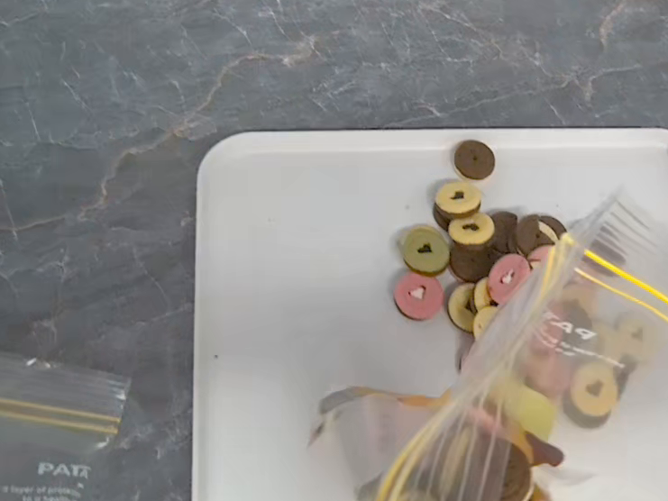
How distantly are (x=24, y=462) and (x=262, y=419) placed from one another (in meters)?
0.116

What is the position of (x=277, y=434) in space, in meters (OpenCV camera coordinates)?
(-0.028, 0.097, 0.353)

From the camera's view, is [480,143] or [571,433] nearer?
[571,433]

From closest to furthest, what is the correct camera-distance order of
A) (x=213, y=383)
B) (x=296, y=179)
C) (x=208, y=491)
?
(x=208, y=491) → (x=213, y=383) → (x=296, y=179)

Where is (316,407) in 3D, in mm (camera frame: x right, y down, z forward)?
(-6, 86, 360)

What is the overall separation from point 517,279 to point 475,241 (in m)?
0.044

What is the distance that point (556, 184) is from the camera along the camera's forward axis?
43.5 centimetres

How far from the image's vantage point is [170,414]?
14.21 inches

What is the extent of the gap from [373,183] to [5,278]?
223 mm

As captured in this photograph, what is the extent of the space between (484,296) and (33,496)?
25.8 cm

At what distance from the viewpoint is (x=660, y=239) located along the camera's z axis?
16.24 inches

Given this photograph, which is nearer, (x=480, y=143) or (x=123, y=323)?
(x=123, y=323)

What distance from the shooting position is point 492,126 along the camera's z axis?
461mm

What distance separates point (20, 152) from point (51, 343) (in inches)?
4.95

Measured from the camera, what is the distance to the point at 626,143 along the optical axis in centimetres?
45.1

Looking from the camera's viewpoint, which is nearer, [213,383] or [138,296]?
[213,383]

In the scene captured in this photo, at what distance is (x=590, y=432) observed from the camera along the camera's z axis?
1.152ft

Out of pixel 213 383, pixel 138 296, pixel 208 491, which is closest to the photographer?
pixel 208 491

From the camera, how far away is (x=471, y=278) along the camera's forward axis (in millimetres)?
389

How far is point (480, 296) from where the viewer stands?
1.209 feet

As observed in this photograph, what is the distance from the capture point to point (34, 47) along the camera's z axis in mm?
472

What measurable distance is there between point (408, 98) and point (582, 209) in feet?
0.512

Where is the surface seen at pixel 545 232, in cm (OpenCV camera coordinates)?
(14.5, -1.1, 39.0)
